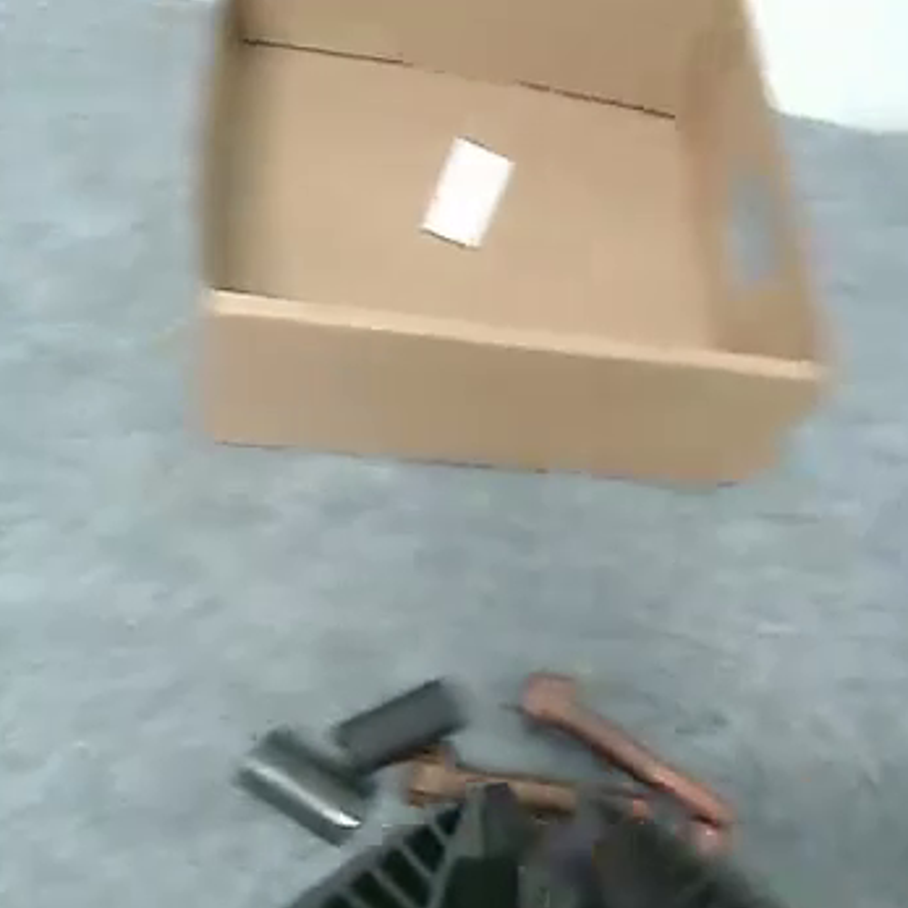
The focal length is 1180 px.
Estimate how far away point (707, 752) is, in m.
0.379
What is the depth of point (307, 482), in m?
0.379
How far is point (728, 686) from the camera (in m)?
0.392
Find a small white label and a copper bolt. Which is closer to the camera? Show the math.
Small white label: at (472, 181), depth ≈ 44.9 cm
Copper bolt: at (553, 705), depth ≈ 35.6 cm
Depths: 35.6 < 44.9
Closer to the camera: copper bolt
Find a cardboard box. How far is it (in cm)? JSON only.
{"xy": [611, 132], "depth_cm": 48.2}
